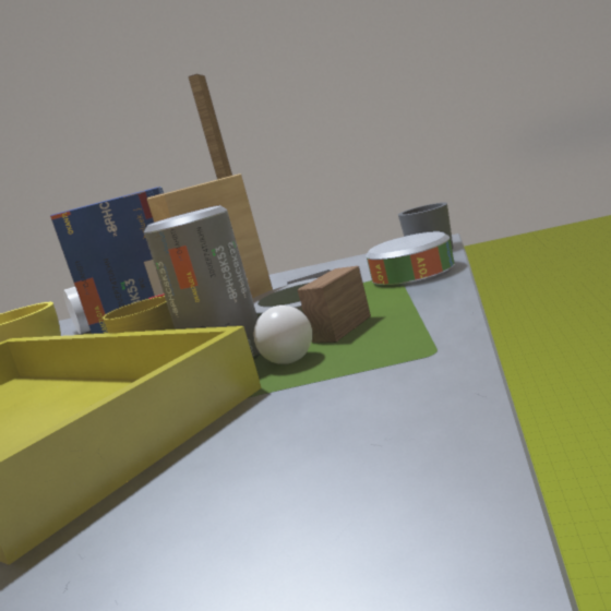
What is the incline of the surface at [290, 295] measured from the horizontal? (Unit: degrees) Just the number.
90
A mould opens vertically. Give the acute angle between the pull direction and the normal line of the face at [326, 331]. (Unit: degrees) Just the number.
90
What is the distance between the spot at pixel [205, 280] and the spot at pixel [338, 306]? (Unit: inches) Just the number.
4
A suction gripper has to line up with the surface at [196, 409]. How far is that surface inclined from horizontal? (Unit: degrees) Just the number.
90
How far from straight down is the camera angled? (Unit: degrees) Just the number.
77
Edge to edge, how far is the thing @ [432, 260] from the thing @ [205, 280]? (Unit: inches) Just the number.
6
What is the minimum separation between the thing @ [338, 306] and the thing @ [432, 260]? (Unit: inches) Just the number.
3
